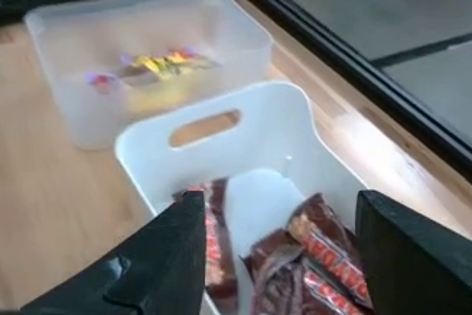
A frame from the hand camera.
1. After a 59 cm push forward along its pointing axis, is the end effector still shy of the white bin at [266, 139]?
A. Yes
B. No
B. No
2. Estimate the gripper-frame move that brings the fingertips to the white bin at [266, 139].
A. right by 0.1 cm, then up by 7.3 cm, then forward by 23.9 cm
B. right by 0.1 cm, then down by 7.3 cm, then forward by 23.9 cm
B. right by 0.1 cm, then down by 7.3 cm, then forward by 23.9 cm
